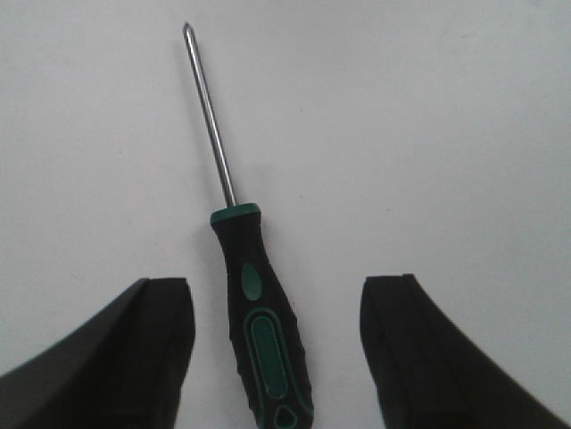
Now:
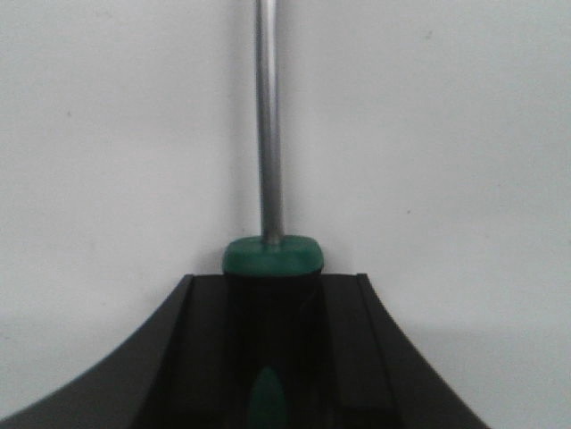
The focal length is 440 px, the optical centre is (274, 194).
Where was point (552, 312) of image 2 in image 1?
[390, 254]
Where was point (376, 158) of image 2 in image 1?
[290, 175]
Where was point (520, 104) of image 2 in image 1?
[358, 147]
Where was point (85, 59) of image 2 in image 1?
[143, 131]
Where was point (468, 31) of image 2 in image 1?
[329, 114]
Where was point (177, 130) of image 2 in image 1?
[188, 164]
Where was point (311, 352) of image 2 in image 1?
[257, 257]
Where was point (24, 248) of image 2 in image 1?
[104, 228]
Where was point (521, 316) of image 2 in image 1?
[373, 257]
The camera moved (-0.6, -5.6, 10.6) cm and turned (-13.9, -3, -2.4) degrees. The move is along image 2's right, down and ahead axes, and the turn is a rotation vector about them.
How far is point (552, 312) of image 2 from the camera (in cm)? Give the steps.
Same point in image 1: (390, 254)
Lens distortion: small
Without the rotation = (390, 254) rotated by (13.9, 3, 2.4) degrees = (414, 152)
Parallax in y = 152 - 312 = -160 px
Pixels from centre = 152 - 194 = -42 px
Depth = (focal length * move down - pixels from centre * move ahead) / parallax = (440 * (-5.6) - (-42) * 10.6) / (-160) = (-2464 - (-445.2)) / (-160) = -2018.8 / (-160) = 12.6 cm
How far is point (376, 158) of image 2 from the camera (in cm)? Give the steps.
Same point in image 1: (290, 175)
Lens distortion: small
Without the rotation = (290, 175) rotated by (13.9, 3, 2.4) degrees = (318, 66)
Parallax in y = 66 - 158 = -92 px
Pixels from centre = 66 - 194 = -128 px
Depth = (focal length * move down - pixels from centre * move ahead) / parallax = (440 * (-5.6) - (-128) * 10.6) / (-92) = (-2464 - (-1356.8)) / (-92) = -1107.2 / (-92) = 12.0 cm
